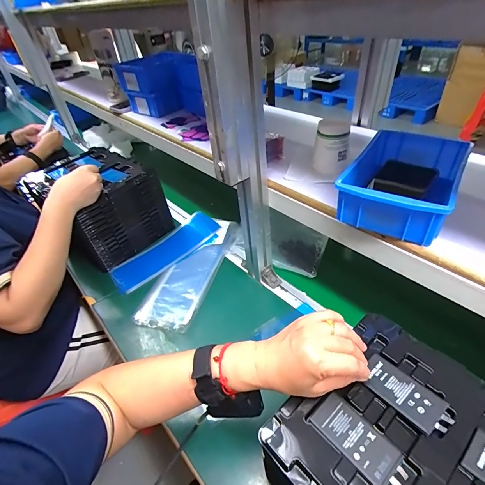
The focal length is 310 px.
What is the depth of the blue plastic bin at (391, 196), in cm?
43.5
